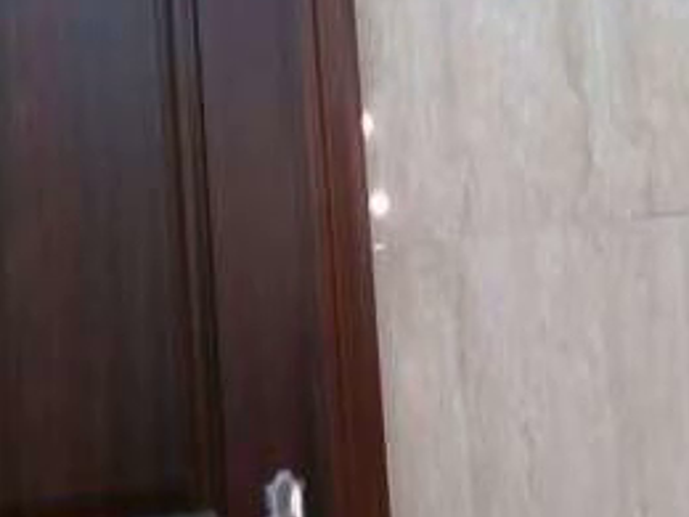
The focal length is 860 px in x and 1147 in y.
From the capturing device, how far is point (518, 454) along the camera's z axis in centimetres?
83.0

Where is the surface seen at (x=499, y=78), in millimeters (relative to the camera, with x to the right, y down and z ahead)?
(164, -138, 885)

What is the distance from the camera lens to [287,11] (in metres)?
1.006

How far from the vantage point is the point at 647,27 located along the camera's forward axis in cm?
88.0

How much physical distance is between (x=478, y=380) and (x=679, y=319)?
21.5 centimetres

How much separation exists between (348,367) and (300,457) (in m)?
0.141

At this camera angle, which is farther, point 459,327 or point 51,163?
point 51,163

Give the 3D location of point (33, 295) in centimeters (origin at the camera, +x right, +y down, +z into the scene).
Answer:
(-33.7, 3.5, 99.5)

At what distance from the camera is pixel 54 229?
1002 mm

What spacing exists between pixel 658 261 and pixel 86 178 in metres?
0.630

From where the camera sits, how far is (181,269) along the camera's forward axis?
98.5 cm

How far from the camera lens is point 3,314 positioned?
99.4 cm

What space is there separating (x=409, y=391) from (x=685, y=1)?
424mm

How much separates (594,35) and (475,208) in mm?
186

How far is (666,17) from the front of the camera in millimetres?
880

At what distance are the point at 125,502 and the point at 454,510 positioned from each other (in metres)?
0.371

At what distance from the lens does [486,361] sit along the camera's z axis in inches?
33.29

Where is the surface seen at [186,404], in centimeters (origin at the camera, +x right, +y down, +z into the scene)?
(-17.0, 12.3, 96.5)

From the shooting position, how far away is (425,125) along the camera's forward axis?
885mm
